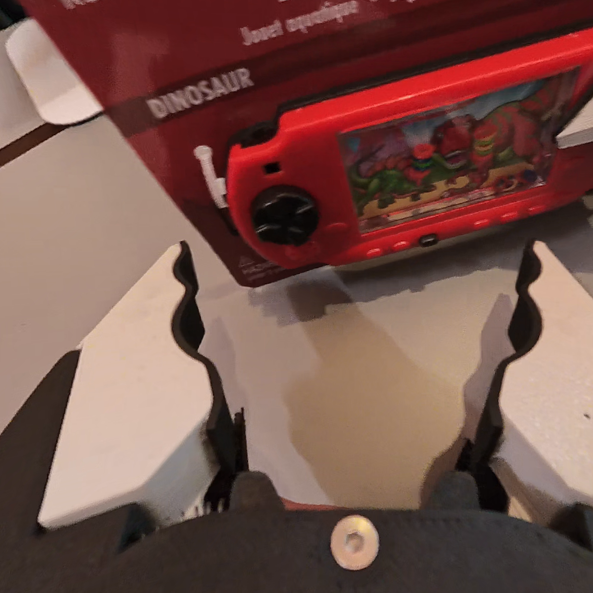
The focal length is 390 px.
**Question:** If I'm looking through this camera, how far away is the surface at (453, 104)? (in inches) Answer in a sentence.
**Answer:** Seen from the camera, the surface at (453, 104) lies at a depth of 4.0 inches.

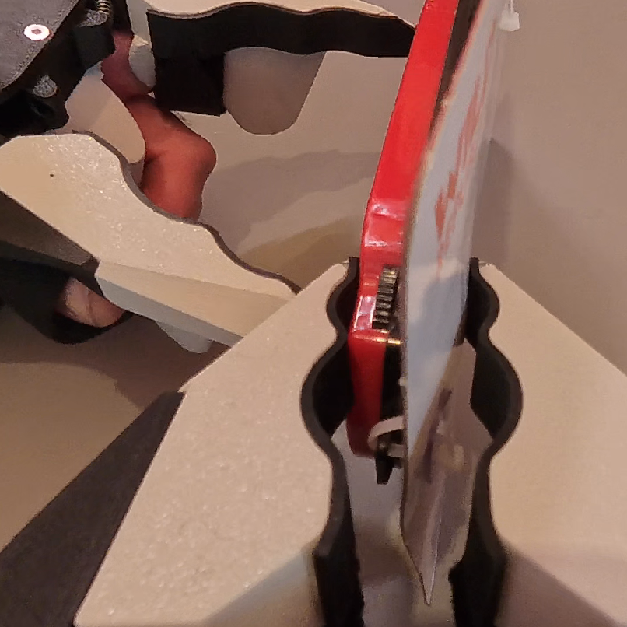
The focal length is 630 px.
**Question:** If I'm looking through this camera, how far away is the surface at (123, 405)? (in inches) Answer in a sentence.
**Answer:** Seen from the camera, the surface at (123, 405) lies at a depth of 9.7 inches.

